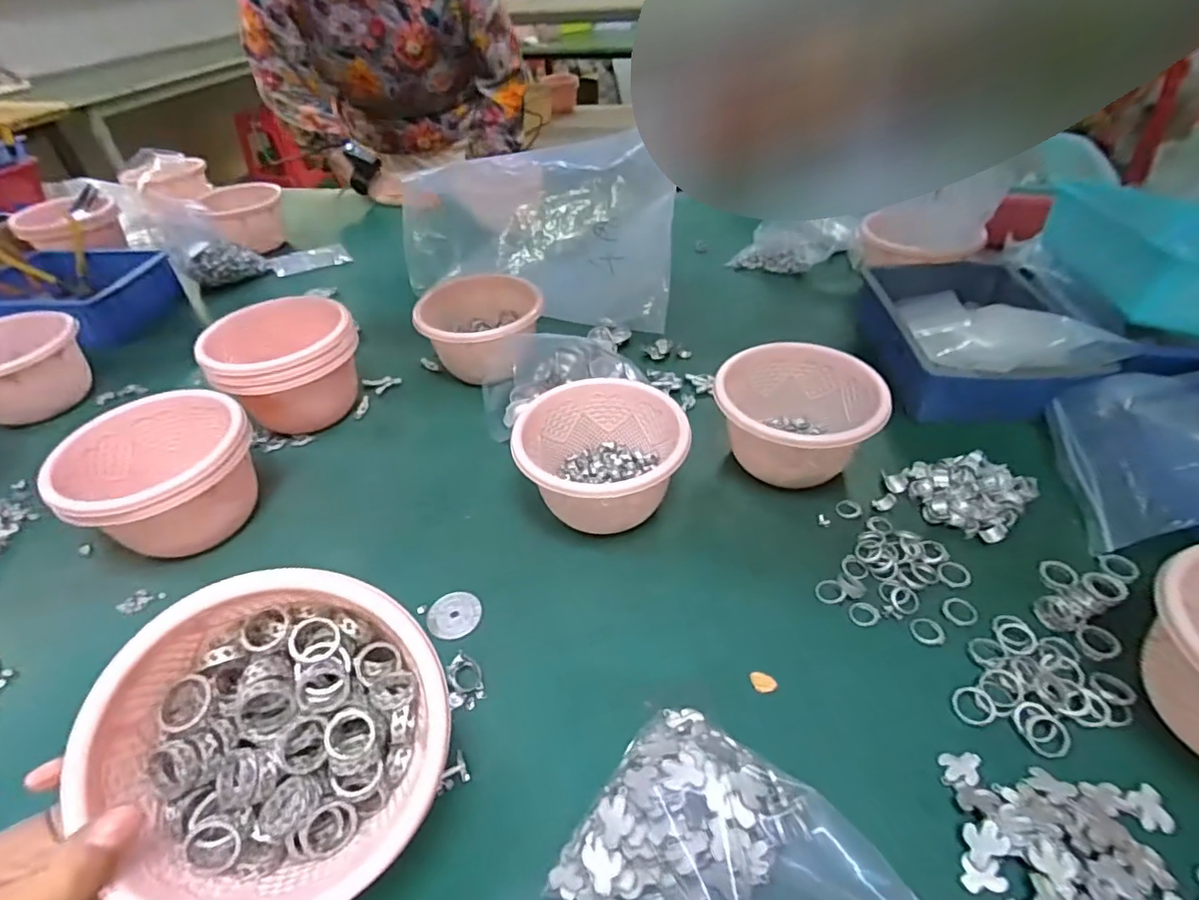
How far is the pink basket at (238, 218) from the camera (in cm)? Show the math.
Opposite edges: (199, 202), (282, 202)
True size ~ 14.8 cm
Apparent size = 282 - 199 = 83 px
Focal length ~ 580 px
Depth = focal length * true size / apparent size = 580 * 14.8 / 83 = 103.4 cm
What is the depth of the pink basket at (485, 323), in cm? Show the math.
Opposite edges: (411, 315), (541, 315)
True size ~ 15.6 cm
Apparent size = 541 - 411 = 130 px
Depth = focal length * true size / apparent size = 580 * 15.6 / 130 = 69.6 cm
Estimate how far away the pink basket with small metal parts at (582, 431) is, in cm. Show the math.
Opposite edges: (510, 447), (691, 447)
True size ~ 16.5 cm
Apparent size = 691 - 510 = 181 px
Depth = focal length * true size / apparent size = 580 * 16.5 / 181 = 52.9 cm
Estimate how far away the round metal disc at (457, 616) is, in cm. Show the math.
Opposite edges: (425, 615), (482, 615)
True size ~ 4.6 cm
Apparent size = 482 - 425 = 57 px
Depth = focal length * true size / apparent size = 580 * 4.6 / 57 = 46.8 cm
